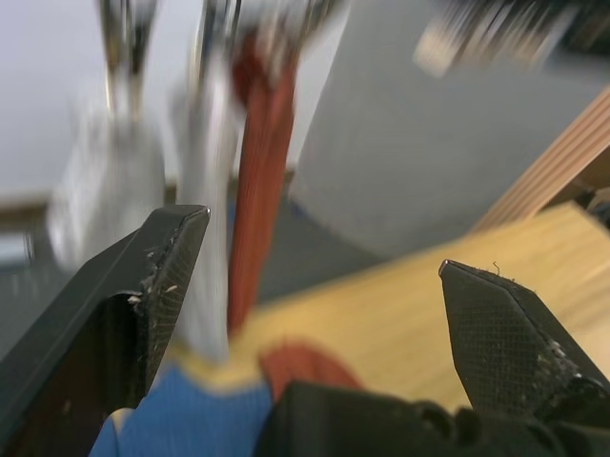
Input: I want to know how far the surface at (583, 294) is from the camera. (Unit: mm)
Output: 379 millimeters
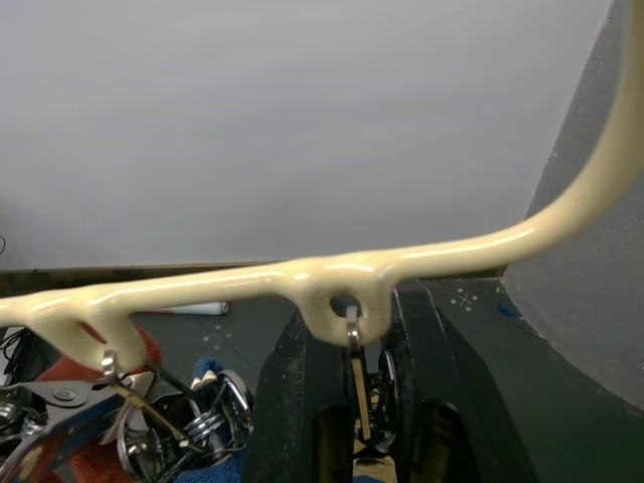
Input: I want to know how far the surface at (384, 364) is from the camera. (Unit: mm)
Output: 74 millimeters
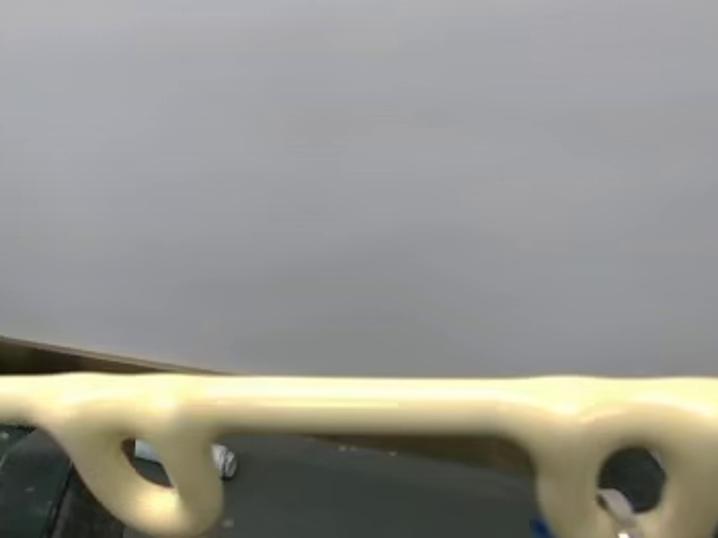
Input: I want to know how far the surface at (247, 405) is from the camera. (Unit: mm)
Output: 66 millimeters
